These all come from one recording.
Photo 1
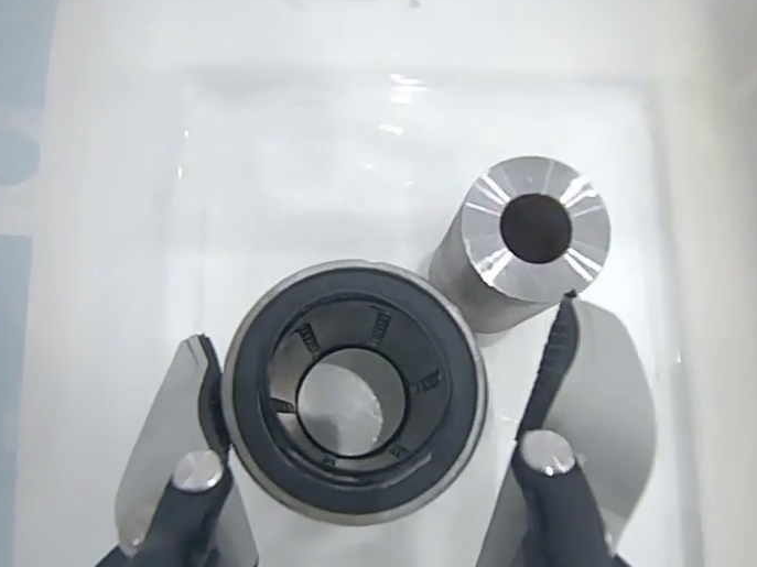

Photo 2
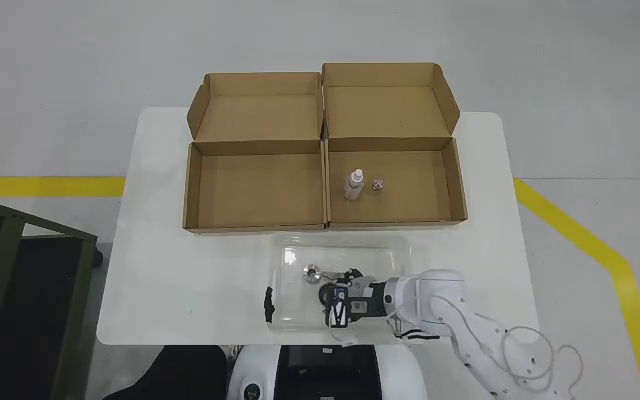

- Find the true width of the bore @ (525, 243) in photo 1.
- 18 mm
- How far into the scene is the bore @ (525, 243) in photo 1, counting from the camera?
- 131 mm
